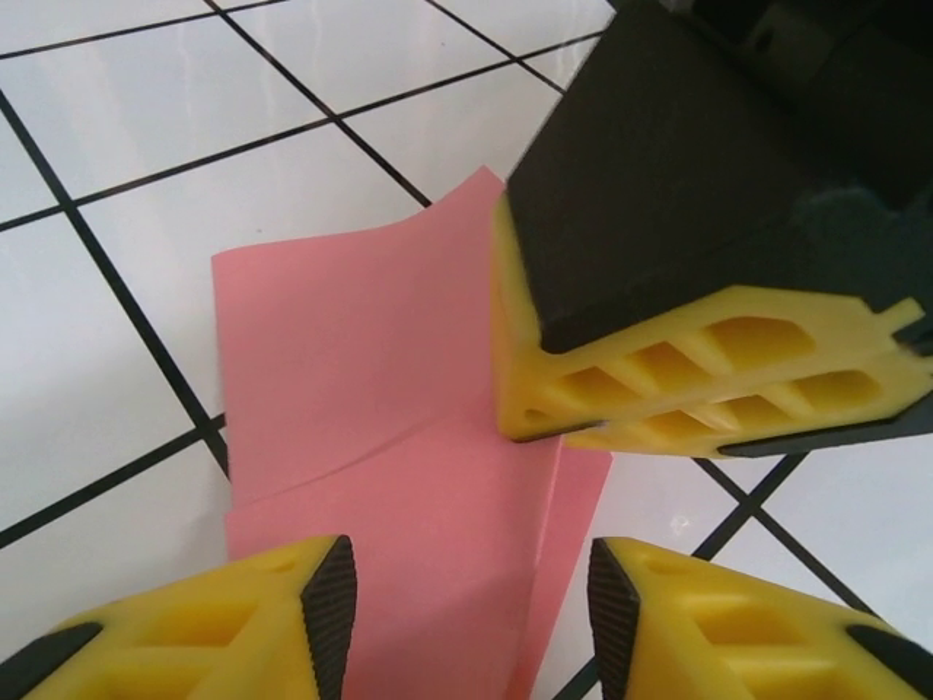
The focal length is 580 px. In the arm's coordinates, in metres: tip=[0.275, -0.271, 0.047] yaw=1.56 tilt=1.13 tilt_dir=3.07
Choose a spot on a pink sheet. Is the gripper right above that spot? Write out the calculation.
Pink sheet: at (354, 334)
Spot straight below the gripper: (450, 617)
Error right in the picture ≈ -0.029 m
Error up in the picture ≈ 0.075 m
Picture right, in the arm's axes = (cos(yaw), sin(yaw)) = (cos(1.56), sin(1.56)) = (0.011, 1.000)
Picture up, in the arm's axes = (-sin(yaw), cos(yaw)) = (-1.000, 0.011)
Move = error right · picture right + error up · picture up = -0.029 · (0.011, 1.000) + 0.075 · (-1.000, 0.011) = (-0.075, -0.028) m
New position = tip + move = (0.275, -0.271) + (-0.075, -0.028) = (0.200, -0.299) m
Distance to move = √((-0.075)² + (-0.028)²) = 0.080 m
Lined up (within 0.02 m)? 0.080 ≥ 0.02, so no
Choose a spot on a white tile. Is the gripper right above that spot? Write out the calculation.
White tile: at (89, 401)
Spot straight below the gripper: (450, 617)
Error right in the picture ≈ -0.093 m
Error up in the picture ≈ 0.049 m
Picture right, in the arm's axes = (cos(yaw), sin(yaw)) = (cos(1.56), sin(1.56)) = (0.011, 1.000)
Picture up, in the arm's axes = (-sin(yaw), cos(yaw)) = (-1.000, 0.011)
Move = error right · picture right + error up · picture up = -0.093 · (0.011, 1.000) + 0.049 · (-1.000, 0.011) = (-0.050, -0.092) m
New position = tip + move = (0.275, -0.271) + (-0.050, -0.092) = (0.225, -0.363) m
Distance to move = √((-0.050)² + (-0.092)²) = 0.105 m
Lined up (within 0.02 m)? 0.105 ≥ 0.02, so no
